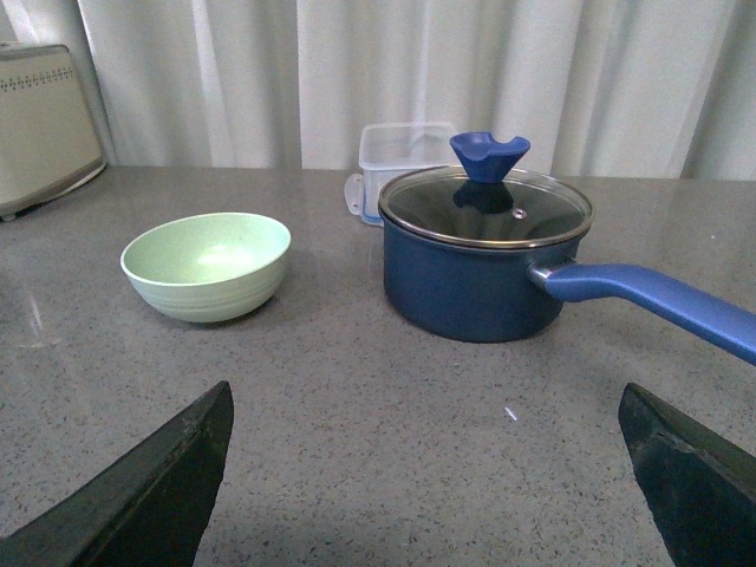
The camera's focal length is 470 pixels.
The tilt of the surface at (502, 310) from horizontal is 84 degrees.
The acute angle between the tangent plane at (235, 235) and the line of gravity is 22 degrees.
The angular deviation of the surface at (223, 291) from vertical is 12 degrees.
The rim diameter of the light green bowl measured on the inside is 13 cm.
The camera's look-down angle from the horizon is 30 degrees.
